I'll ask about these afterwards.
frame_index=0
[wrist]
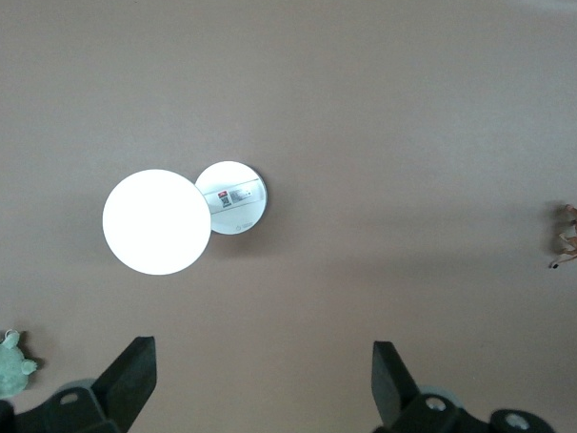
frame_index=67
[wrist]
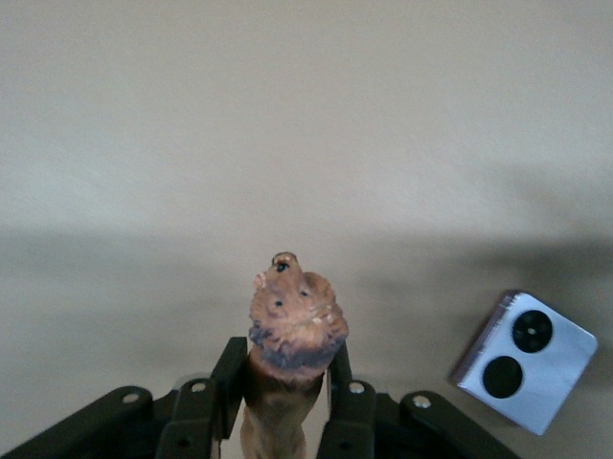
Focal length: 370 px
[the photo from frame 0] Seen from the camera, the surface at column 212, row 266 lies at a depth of 637 mm.
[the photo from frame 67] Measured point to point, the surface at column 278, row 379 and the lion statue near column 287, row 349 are 16 mm apart.
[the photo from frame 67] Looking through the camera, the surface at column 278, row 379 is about 114 mm away.
